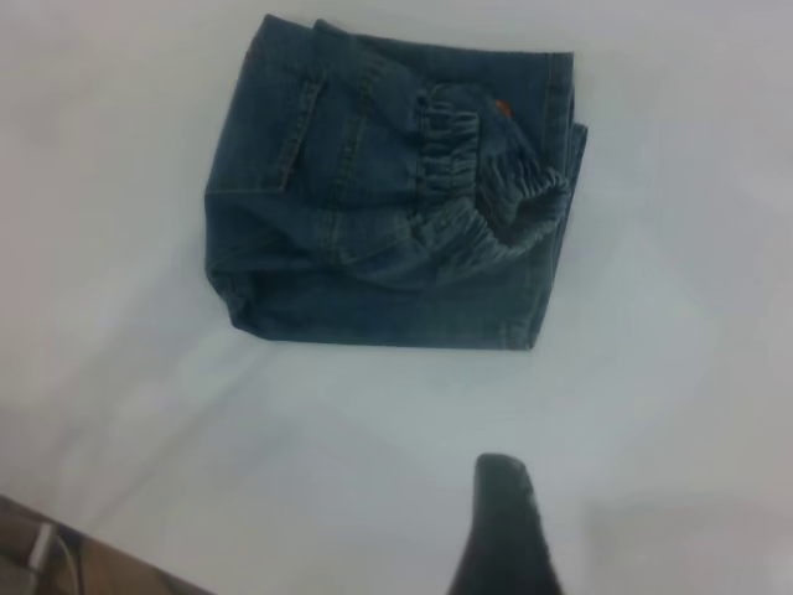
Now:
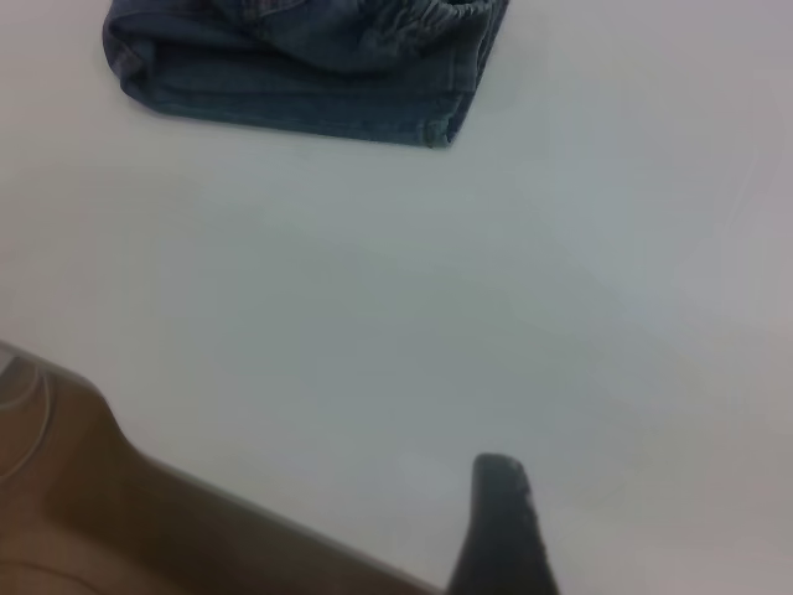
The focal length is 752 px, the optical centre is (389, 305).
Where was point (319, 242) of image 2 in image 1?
[424, 468]
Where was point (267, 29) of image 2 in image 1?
[349, 272]
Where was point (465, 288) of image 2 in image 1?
[560, 510]
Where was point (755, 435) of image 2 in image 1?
out of view
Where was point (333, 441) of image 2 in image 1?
out of view
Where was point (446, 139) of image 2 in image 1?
[528, 346]
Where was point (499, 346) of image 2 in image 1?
[596, 571]
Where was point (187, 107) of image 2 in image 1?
[291, 332]
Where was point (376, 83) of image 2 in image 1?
[456, 292]
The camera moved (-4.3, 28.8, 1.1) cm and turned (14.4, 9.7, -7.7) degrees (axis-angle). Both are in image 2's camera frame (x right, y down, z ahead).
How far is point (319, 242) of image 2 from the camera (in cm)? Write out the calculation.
Same point in image 1: (424, 468)
Lens distortion: small
Corrected for the turn = (424, 468) rotated by (-14.4, -9.7, 7.7) degrees = (255, 679)
Shift in y = 679 − 242 = 437 px
Pixels from centre = 679 − 305 = 374 px
Depth = (focal length × move down − pixels from centre × move ahead) / shift = (752 × 28.8 − 374 × 1.1) / 437 = (21657.6 − 411.4) / 437 = 21246.2 / 437 = 48.6 cm
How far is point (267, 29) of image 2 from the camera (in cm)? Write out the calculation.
Same point in image 1: (349, 272)
Lens distortion: small
Corrected for the turn = (349, 272) rotated by (-14.4, -9.7, 7.7) degrees = (208, 450)
Shift in y = 450 − 29 = 421 px
Pixels from centre = 450 − 305 = 145 px
Depth = (focal length × move down − pixels from centre × move ahead) / shift = (752 × 28.8 − 145 × 1.1) / 421 = (21657.6 − 159.5) / 421 = 21498.1 / 421 = 51.1 cm
